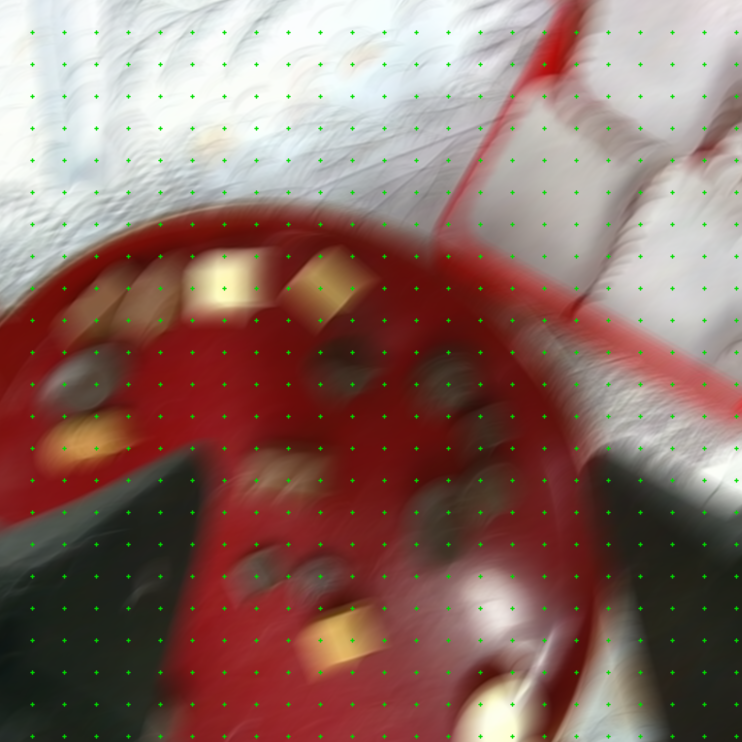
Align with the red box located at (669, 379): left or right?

Right

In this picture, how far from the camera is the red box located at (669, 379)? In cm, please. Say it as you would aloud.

Twenty-five centimetres

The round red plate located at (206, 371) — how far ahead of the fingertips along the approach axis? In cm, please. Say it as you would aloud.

Twelve centimetres

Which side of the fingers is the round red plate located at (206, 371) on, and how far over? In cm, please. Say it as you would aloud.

Left nine centimetres

